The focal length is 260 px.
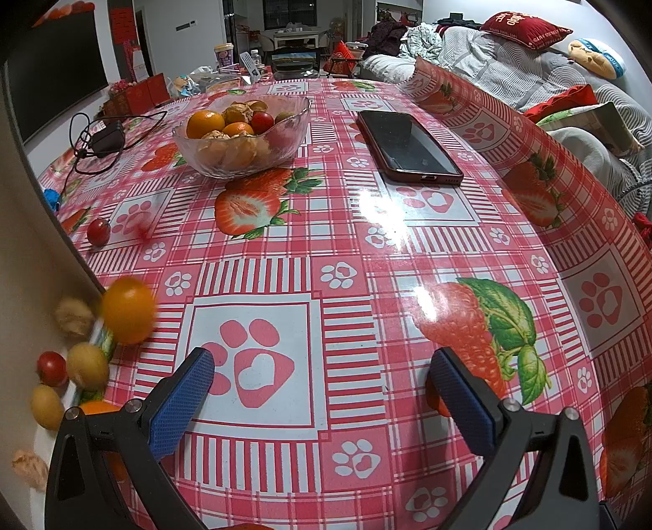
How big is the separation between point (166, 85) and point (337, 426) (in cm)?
324.1

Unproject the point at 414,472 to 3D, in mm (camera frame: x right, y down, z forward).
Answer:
(38, 86, 77)

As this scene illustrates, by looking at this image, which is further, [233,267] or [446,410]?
[233,267]

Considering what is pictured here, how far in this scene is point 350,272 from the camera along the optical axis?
0.14 m

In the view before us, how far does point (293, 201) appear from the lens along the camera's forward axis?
0.18m

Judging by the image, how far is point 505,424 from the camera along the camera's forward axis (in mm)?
52

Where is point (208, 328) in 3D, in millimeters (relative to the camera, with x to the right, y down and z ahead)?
(-60, 32, 118)

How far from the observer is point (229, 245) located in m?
0.15

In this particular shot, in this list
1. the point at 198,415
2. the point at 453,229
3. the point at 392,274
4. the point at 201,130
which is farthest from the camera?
the point at 201,130

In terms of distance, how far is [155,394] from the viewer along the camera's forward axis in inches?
2.59

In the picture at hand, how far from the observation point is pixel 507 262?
0.15 m

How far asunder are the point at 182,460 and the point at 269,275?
0.352 ft

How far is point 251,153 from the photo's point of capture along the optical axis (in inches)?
6.94

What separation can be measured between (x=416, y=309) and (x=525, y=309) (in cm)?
7.8

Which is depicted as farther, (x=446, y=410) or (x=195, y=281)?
(x=195, y=281)

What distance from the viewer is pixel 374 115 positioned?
0.27 metres

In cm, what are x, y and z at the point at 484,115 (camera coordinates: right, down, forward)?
(20.7, -19.9, 24.6)

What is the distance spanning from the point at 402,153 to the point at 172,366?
0.23m

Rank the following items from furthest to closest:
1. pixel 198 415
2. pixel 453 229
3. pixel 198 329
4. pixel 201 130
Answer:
pixel 201 130
pixel 453 229
pixel 198 329
pixel 198 415

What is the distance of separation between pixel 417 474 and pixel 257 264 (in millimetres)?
136

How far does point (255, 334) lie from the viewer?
11.7cm

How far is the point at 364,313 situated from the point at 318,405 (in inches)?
1.97

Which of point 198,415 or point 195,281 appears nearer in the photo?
point 198,415
